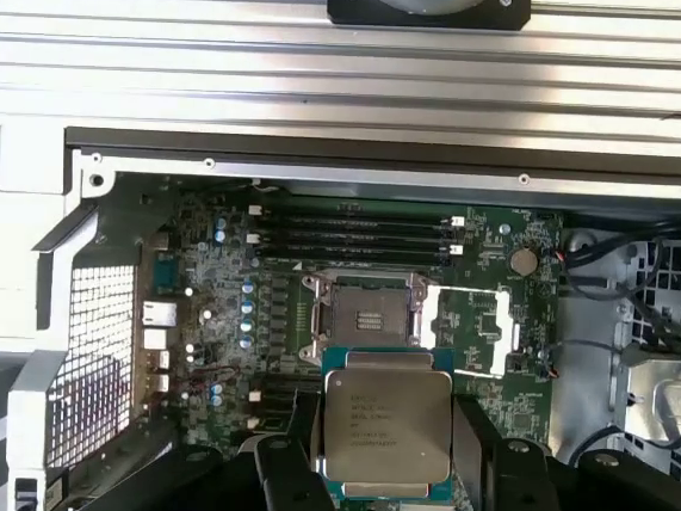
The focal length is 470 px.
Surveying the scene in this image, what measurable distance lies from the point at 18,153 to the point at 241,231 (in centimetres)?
16.5

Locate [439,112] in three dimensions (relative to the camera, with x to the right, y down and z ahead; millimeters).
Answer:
(79, -113, 376)

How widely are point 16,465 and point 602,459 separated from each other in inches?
9.32

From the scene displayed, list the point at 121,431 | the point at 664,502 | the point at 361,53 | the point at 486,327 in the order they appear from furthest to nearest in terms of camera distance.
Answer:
the point at 361,53
the point at 486,327
the point at 121,431
the point at 664,502

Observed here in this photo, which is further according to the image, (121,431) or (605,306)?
(605,306)

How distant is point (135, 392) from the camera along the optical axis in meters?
0.325

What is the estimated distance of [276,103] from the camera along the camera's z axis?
38.0 cm

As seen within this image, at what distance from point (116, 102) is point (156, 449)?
0.886 ft

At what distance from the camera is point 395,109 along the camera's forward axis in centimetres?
37.7

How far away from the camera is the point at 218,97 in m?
0.382

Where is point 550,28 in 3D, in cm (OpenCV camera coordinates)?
(16.7, -18.1, 37.3)

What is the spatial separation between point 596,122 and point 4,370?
1.661 feet

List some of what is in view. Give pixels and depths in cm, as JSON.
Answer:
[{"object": "cpu", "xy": [388, 423], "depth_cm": 15.6}]

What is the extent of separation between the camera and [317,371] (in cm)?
35.7

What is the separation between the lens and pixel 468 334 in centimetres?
35.6

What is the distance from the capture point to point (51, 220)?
212mm

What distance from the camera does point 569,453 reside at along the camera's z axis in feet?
1.209

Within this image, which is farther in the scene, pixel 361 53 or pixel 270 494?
pixel 361 53
